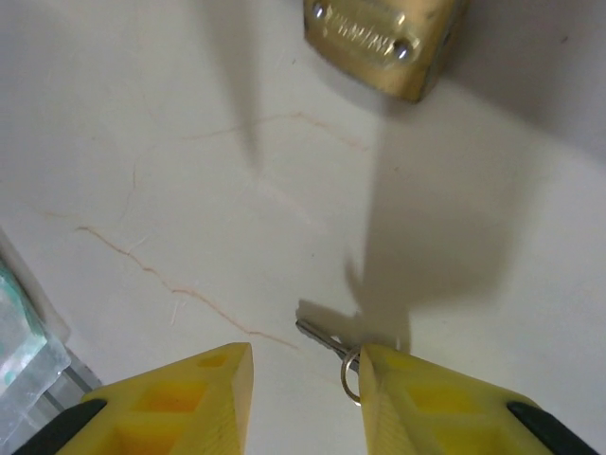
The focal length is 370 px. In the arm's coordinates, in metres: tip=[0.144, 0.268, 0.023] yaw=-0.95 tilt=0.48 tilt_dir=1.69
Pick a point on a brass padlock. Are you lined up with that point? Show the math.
Brass padlock: pixel (392, 45)
Spot straight below the gripper: (324, 337)
Error right in the image ≈ 0.018 m
Error up in the image ≈ 0.070 m
Image right, in the arm's axes = (cos(yaw), sin(yaw)) = (cos(-0.95), sin(-0.95)) = (0.582, -0.813)
Image up, in the arm's axes = (-sin(yaw), cos(yaw)) = (0.813, 0.582)
Move = error right × image right + error up × image up = 0.018 × (0.582, -0.813) + 0.070 × (0.813, 0.582) = (0.067, 0.026) m
Target = tip + move = (0.144, 0.268) + (0.067, 0.026) = (0.211, 0.294) m
Length of the move = √(0.067² + 0.026²) = 0.072 m
Lined up (within 0.02 m)? 0.072 ≥ 0.02, so no
